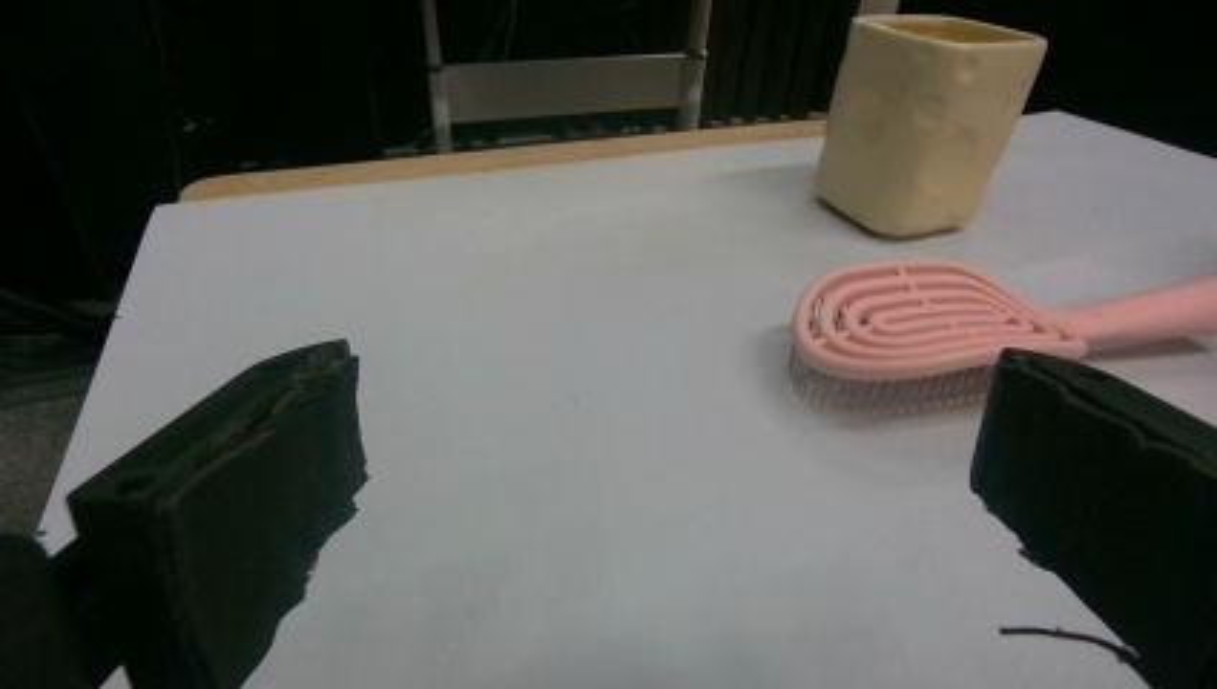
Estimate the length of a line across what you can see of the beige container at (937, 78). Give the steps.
True span ≈ 9.8 cm
Edges: (834, 101), (1003, 147)
Span in the image = sqrt((1003 - 834)^2 + (147 - 101)^2) = 175 px
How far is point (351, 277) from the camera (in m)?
0.317
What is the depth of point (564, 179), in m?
0.432
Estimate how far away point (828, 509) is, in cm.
21.1
